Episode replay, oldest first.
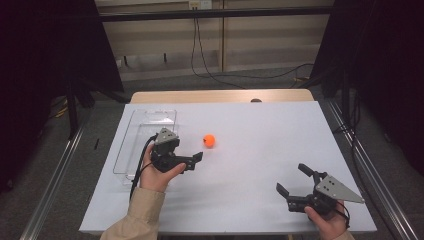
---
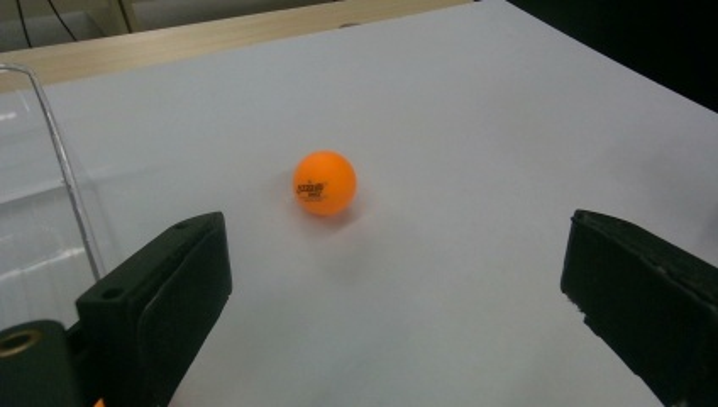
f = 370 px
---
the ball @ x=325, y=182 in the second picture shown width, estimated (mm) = 38
